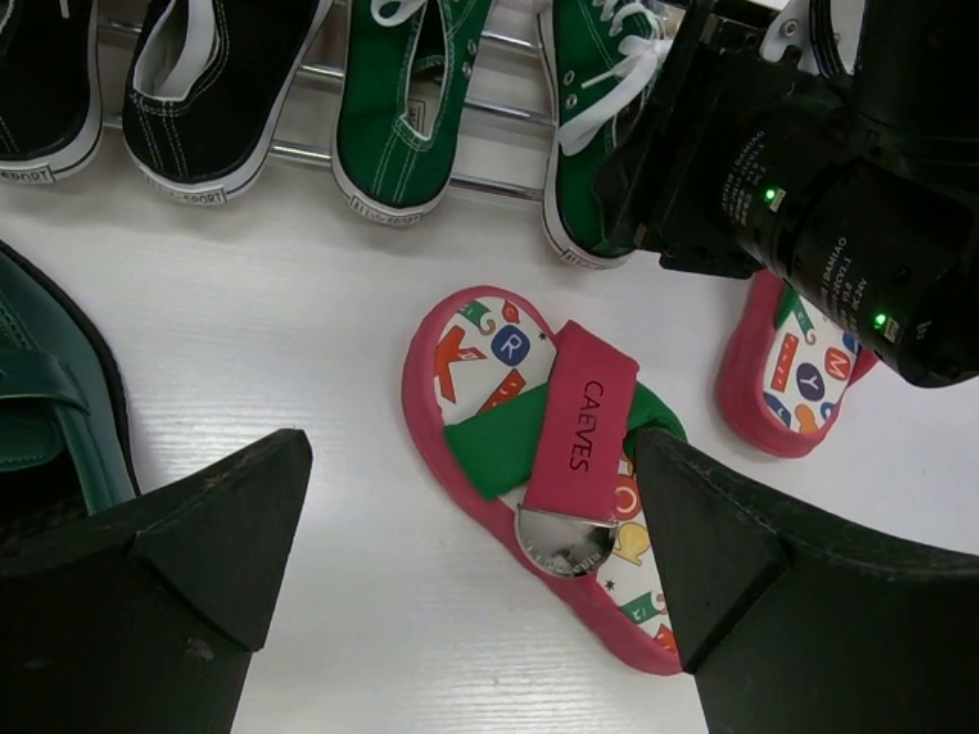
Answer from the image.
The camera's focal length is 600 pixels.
In image coordinates where x increases rightward, what sign, negative or positive, does the horizontal displacement from the black sneaker at column 211, row 72 to the green sneaker at column 409, row 54 have?
Positive.
If y counts upward from the bottom of the image, does min(y of the black sneaker at column 211, row 72, y of the flip-flop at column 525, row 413) equal the y of the black sneaker at column 211, row 72?
No.
Which of the flip-flop or the green sneaker at column 409, row 54 sits with a smaller gap to the image's lower border?
The flip-flop.
Would a leftward swipe starting at the green sneaker at column 409, row 54, as seen by the camera, head toward the black sneaker at column 211, row 72?
Yes.
